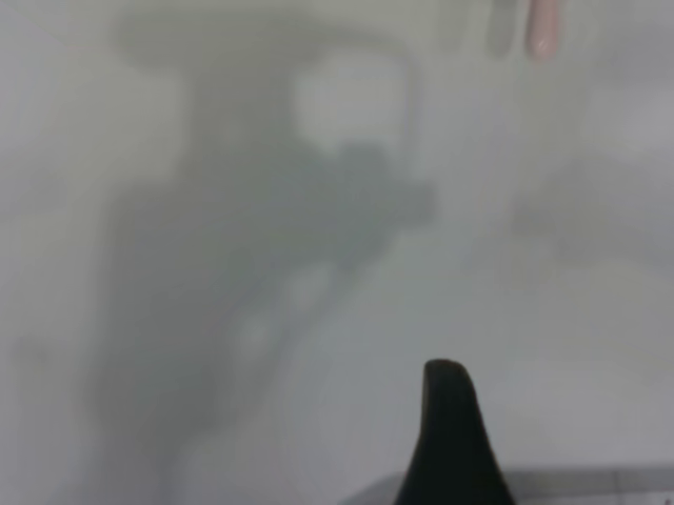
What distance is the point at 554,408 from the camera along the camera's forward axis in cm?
38.7

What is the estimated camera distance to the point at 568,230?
0.36 meters

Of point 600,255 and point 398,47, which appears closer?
point 398,47

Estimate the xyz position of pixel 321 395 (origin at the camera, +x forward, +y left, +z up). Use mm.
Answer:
(366, 13, -77)

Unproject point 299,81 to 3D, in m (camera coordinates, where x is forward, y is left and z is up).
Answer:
(0.325, 0.022, 0.090)

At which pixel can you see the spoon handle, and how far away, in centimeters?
[542,26], 33.5 centimeters

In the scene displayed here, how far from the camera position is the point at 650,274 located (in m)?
0.38

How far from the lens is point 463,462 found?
8.9 centimetres

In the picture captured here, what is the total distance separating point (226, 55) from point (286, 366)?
0.17 meters

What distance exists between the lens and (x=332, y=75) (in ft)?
1.07

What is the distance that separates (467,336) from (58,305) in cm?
22.1

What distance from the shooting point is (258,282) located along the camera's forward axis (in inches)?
13.61

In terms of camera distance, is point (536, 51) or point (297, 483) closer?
point (536, 51)

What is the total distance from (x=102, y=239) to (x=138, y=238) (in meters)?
0.02

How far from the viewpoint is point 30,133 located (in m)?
0.31

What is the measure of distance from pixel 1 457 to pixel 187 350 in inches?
4.52

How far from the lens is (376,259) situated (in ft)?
1.15
